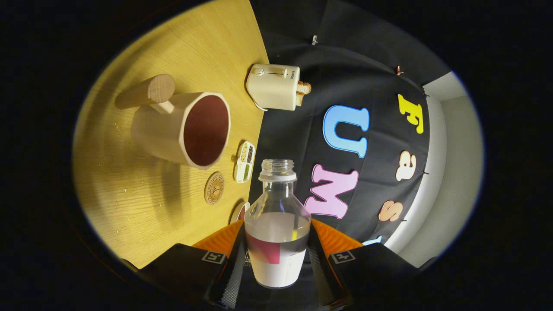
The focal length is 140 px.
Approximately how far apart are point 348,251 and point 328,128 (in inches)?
28.69

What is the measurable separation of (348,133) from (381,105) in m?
0.36

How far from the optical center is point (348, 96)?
68.9 cm

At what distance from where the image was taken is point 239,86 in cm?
38.5

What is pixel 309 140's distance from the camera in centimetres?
72.2

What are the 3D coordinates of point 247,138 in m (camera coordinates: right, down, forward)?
(-0.125, -0.098, 0.527)

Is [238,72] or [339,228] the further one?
[339,228]

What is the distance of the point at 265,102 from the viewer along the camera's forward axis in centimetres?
48.8

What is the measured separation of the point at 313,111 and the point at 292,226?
734mm

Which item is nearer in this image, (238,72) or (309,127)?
(238,72)

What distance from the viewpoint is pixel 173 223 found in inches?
6.82

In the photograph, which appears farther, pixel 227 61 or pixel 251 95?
pixel 251 95

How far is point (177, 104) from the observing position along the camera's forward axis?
3.48 inches

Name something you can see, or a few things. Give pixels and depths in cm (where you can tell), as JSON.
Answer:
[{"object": "wooden table", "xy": [142, 203]}, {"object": "cup", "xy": [185, 129]}, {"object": "round plate", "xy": [239, 211], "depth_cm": 41.9}, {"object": "small divided tray", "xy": [244, 161], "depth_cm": 45.9}, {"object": "bottle", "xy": [277, 229], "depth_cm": 10.0}, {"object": "cream toaster", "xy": [273, 86], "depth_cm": 38.0}]

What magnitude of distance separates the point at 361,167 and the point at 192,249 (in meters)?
0.83

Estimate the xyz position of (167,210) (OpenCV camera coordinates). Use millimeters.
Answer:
(-188, 93, 165)

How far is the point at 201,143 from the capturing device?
150 millimetres

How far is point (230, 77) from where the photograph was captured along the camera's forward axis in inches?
12.48
